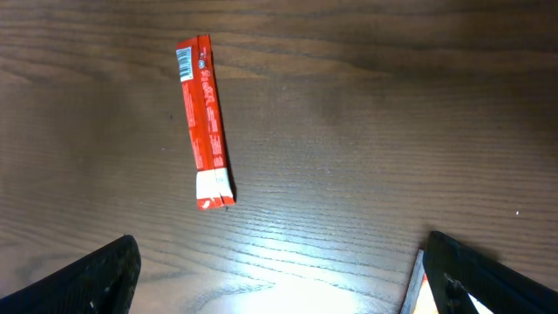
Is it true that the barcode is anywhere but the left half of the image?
No
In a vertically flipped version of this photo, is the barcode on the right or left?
Left
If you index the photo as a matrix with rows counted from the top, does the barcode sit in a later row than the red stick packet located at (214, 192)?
No
